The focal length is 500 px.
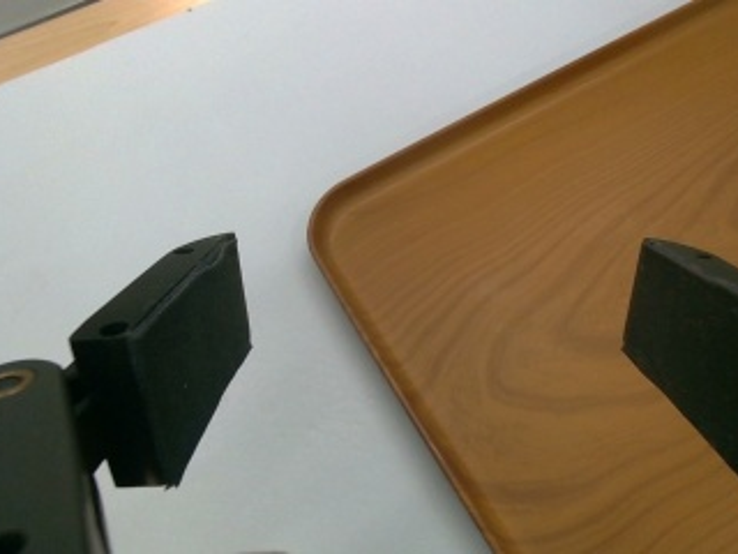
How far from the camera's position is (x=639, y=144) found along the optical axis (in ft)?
0.84

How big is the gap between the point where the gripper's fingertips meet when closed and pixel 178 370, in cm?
5.7

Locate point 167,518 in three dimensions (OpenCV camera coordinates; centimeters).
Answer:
(-8.1, 9.7, 20.5)

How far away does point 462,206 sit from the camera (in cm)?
25.4

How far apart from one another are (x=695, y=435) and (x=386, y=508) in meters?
0.12

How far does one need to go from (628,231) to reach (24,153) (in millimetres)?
353

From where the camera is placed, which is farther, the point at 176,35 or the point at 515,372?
the point at 176,35

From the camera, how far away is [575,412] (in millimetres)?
197

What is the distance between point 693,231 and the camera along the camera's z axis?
227mm

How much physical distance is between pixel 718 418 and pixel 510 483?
124mm

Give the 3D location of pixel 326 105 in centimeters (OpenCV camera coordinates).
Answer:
(-2.5, -10.5, 30.7)

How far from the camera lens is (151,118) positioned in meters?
0.32

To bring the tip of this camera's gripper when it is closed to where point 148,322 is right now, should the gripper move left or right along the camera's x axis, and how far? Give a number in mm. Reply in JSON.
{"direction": "left", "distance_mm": 49}

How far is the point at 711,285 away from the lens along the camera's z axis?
7.9 cm

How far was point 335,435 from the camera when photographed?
0.21 m

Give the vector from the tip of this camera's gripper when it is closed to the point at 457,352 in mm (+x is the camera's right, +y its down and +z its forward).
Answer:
(21, 31, 106)

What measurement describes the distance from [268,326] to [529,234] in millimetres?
133

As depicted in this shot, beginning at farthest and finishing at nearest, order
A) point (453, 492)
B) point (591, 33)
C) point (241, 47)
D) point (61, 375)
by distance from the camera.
1. point (241, 47)
2. point (591, 33)
3. point (453, 492)
4. point (61, 375)

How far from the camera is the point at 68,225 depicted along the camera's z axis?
28.9cm

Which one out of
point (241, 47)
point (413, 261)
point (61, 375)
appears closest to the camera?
point (61, 375)

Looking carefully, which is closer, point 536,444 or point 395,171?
point 536,444

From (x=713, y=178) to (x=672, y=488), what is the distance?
154 mm

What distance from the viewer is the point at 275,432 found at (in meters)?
0.21

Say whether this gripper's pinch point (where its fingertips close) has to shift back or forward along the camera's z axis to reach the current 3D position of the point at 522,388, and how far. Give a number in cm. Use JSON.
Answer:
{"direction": "forward", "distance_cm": 9.4}

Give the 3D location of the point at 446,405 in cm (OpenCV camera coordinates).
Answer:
(3.2, 5.3, 20.7)

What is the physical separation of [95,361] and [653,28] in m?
0.34

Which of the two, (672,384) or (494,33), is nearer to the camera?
(672,384)
